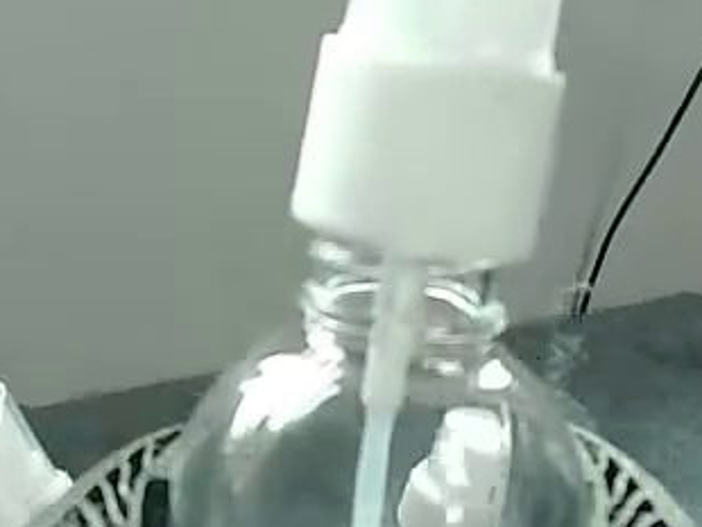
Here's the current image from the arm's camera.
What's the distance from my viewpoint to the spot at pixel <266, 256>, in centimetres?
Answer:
47.4 centimetres.
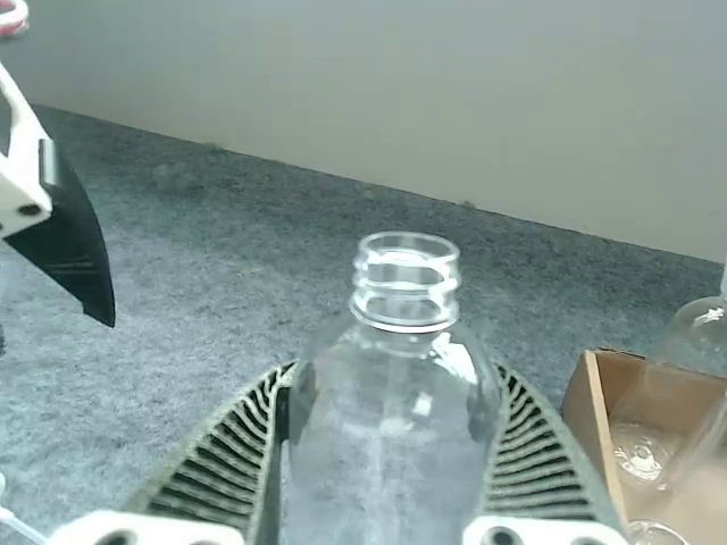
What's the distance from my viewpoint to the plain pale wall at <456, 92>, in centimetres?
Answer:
41.9 centimetres.
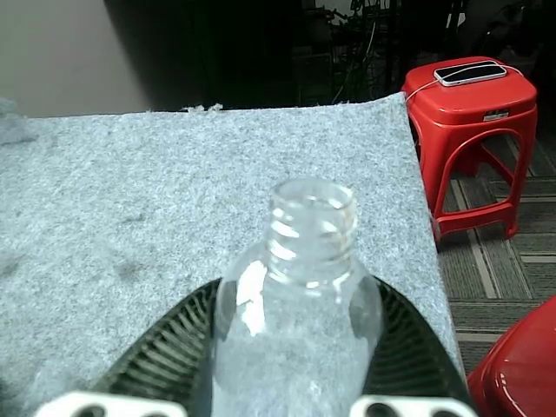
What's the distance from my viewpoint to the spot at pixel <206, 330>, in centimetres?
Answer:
10.1 centimetres.
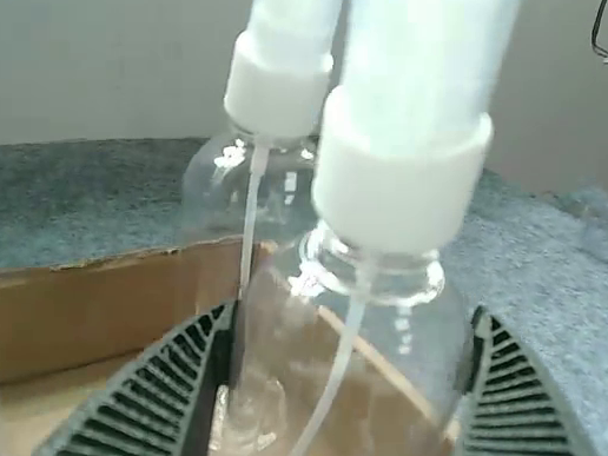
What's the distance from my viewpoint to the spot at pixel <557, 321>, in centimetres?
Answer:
26.5 centimetres.
